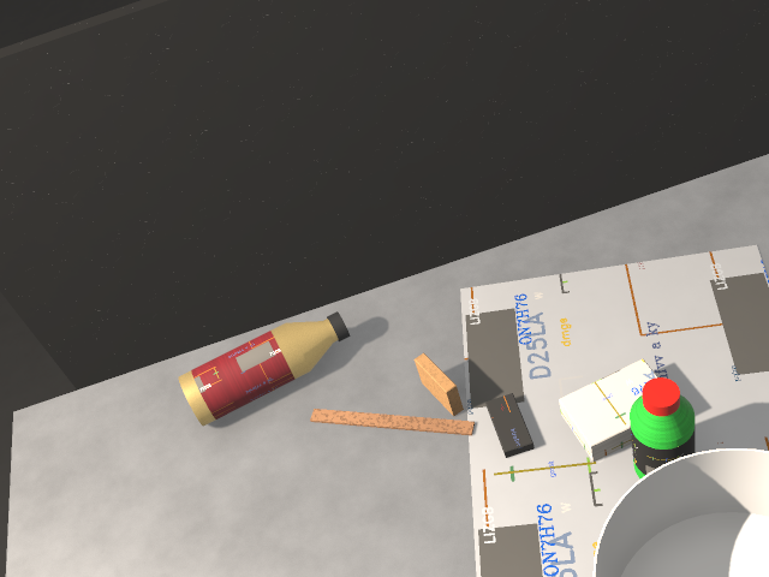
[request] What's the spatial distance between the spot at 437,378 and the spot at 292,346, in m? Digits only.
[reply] 0.161
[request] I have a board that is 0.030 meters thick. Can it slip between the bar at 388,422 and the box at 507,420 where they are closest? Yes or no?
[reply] no
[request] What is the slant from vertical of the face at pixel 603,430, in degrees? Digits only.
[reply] 89
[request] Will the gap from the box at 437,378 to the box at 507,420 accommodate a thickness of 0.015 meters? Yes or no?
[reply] yes
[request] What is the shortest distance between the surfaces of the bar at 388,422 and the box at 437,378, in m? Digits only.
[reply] 0.006
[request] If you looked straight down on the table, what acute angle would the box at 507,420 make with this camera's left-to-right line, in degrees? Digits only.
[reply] 77
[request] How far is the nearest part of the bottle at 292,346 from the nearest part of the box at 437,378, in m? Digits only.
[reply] 0.093
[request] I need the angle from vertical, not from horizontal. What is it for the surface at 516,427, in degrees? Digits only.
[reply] 90
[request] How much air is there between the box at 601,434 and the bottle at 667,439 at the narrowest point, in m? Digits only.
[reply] 0.006
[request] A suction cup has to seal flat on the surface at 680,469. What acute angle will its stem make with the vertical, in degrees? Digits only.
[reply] 89
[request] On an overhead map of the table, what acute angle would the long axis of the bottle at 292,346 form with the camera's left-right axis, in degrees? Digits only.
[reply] 25
